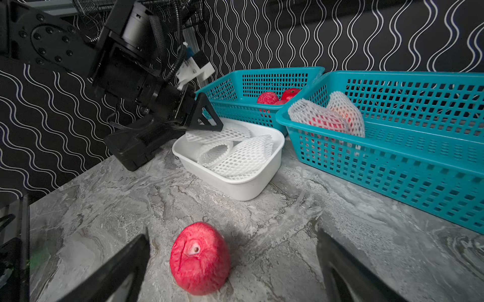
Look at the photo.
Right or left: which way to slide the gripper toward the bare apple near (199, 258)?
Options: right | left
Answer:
left
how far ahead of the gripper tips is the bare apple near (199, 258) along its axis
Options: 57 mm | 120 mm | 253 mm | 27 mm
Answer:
57 mm
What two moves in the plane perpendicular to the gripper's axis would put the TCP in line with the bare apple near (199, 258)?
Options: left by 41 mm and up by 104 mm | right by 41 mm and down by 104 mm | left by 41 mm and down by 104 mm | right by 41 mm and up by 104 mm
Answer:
left by 41 mm and down by 104 mm
